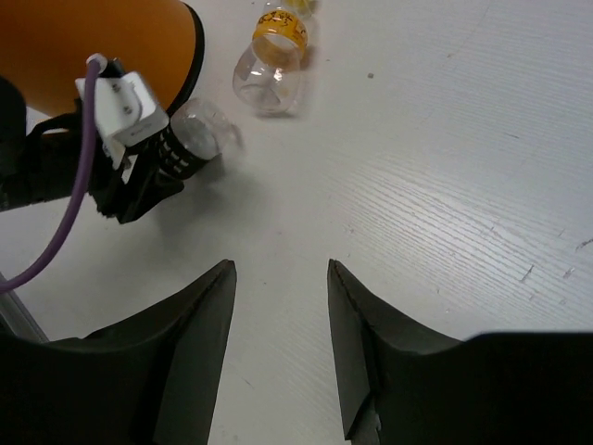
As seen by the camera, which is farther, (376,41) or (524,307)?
(376,41)

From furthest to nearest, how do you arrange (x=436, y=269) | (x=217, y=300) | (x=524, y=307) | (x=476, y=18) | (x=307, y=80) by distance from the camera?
(x=307, y=80), (x=476, y=18), (x=436, y=269), (x=524, y=307), (x=217, y=300)

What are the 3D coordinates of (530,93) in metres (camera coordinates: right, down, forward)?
(0.190, -0.109, 0.291)

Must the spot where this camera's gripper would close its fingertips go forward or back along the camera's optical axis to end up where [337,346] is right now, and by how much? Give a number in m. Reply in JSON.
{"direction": "back", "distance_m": 0.035}

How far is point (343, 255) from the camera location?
13.21 inches

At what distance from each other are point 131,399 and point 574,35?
0.380m

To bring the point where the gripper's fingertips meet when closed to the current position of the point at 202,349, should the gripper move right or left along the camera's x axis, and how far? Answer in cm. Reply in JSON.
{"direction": "left", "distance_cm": 1.8}

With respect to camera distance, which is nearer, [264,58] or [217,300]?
[217,300]

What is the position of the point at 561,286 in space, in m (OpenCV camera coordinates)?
(0.189, 0.042, 0.257)

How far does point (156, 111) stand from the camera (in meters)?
0.270

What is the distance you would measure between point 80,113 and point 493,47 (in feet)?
1.175

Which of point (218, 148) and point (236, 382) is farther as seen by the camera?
point (218, 148)

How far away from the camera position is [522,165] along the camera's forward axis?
283 mm

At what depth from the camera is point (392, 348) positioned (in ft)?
0.206

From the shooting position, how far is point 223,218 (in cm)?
40.7

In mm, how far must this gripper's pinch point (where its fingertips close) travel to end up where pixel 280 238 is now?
220

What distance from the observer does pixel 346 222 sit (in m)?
0.341

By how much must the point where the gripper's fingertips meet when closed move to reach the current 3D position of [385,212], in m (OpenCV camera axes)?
(0.086, -0.030, 0.176)

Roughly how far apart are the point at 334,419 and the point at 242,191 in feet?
0.799

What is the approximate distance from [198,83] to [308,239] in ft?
0.882

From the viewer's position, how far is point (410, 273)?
30.6 cm

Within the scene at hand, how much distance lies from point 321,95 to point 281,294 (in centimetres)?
21.1

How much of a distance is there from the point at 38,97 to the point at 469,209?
45.5 centimetres

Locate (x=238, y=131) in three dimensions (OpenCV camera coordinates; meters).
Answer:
(-0.068, -0.113, 0.423)

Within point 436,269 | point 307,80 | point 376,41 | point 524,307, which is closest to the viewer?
point 524,307

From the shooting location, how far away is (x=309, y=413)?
1.050ft

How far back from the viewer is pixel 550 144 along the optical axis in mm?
278
